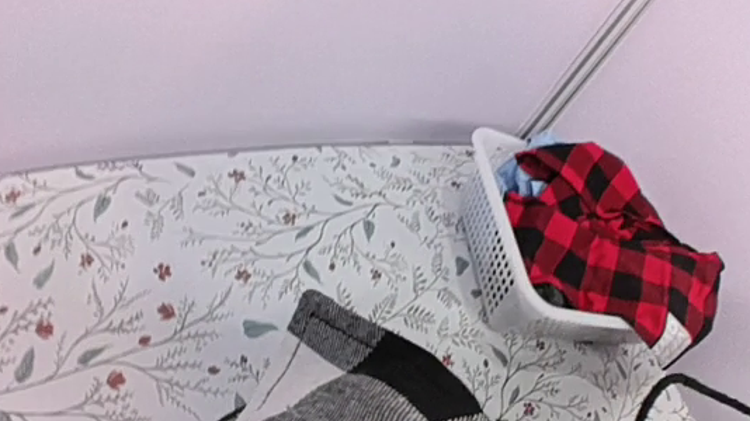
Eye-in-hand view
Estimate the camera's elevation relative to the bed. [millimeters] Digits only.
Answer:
365
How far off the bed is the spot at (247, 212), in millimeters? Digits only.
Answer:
0
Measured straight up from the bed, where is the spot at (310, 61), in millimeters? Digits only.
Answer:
112
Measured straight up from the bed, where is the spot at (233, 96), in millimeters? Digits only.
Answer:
64
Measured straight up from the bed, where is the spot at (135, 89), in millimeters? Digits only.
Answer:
77
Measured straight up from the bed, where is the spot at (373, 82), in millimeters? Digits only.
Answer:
87
